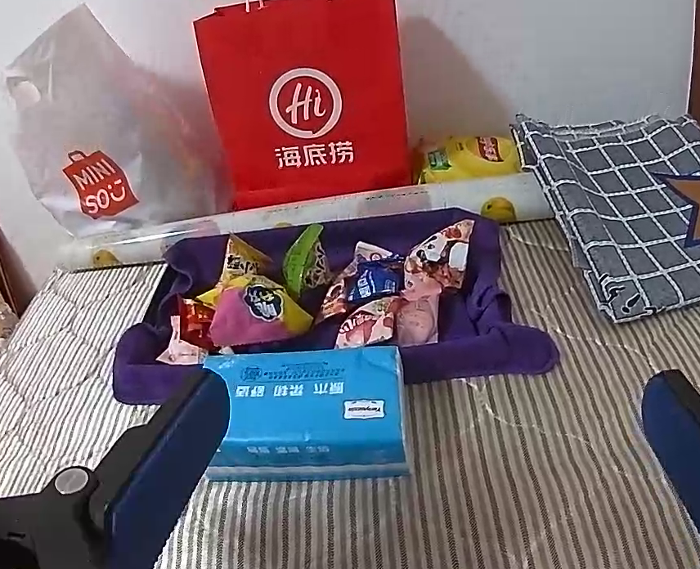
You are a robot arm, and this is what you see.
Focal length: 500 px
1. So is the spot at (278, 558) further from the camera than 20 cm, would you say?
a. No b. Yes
b. Yes
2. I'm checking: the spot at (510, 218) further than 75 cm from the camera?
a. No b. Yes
a. No
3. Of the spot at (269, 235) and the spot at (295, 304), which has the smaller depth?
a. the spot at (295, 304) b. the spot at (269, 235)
a. the spot at (295, 304)
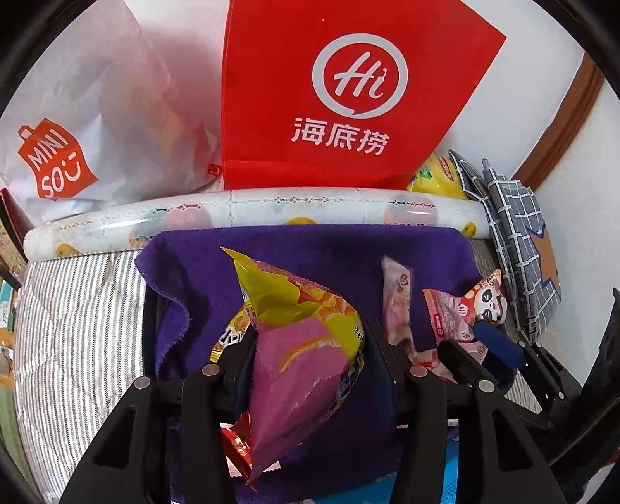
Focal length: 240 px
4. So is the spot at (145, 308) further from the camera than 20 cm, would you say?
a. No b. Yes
a. No
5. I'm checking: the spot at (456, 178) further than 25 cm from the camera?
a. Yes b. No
a. Yes
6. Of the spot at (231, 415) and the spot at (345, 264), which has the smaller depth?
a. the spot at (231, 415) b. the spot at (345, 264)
a. the spot at (231, 415)
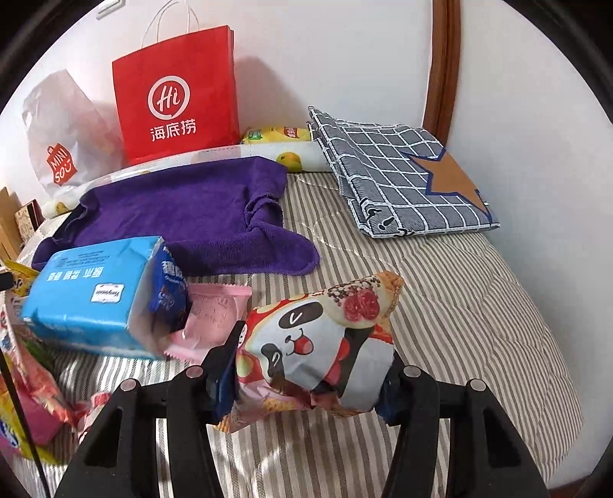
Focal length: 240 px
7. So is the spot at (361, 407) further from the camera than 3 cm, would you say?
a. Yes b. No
a. Yes
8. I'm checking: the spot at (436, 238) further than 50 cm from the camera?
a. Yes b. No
b. No
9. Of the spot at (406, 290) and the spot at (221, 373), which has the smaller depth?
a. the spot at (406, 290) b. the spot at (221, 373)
b. the spot at (221, 373)
